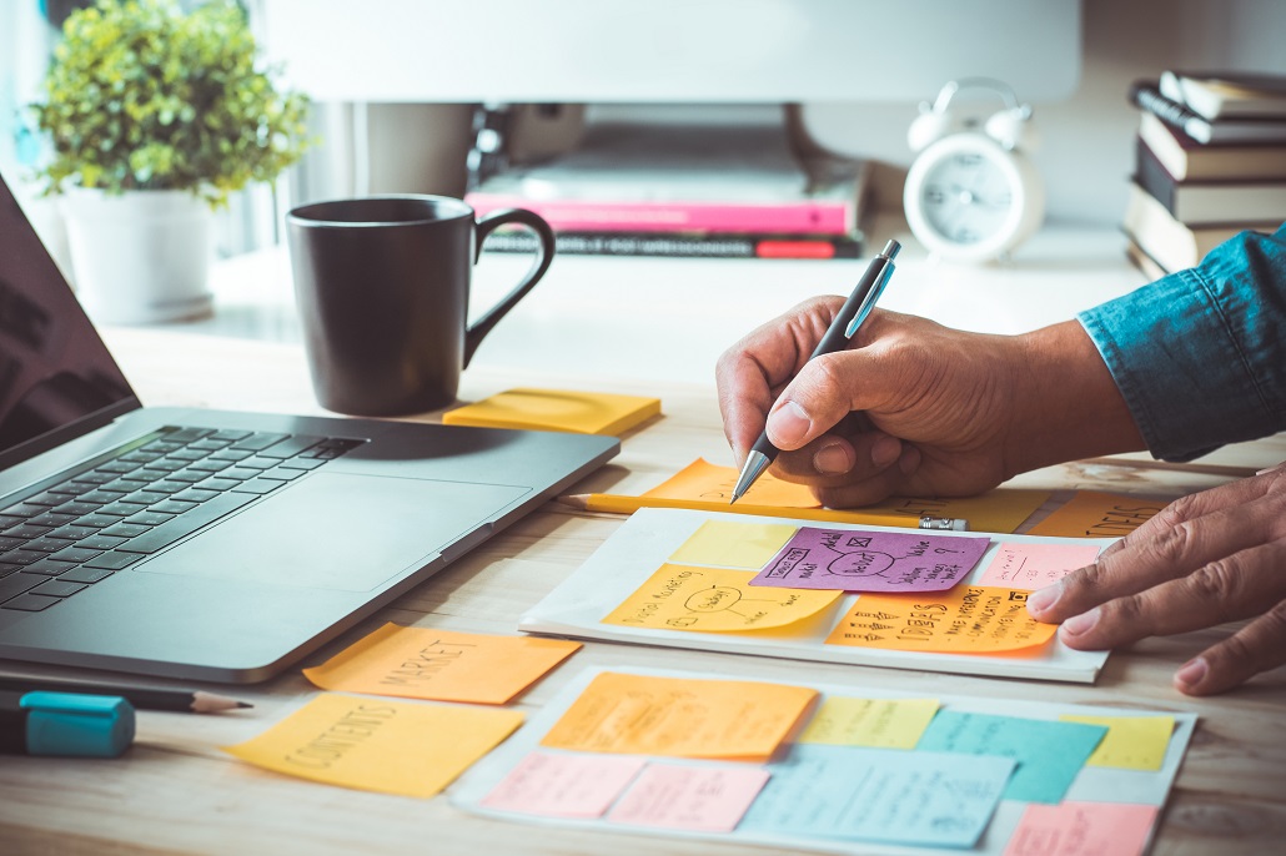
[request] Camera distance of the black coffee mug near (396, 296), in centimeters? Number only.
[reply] 100.3
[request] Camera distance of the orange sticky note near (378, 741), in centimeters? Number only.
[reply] 68.5
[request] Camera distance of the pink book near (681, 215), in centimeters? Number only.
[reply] 146.2
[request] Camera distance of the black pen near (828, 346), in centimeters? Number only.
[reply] 90.9
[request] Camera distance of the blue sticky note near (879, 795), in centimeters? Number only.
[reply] 64.9
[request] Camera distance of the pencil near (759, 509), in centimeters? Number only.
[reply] 87.3
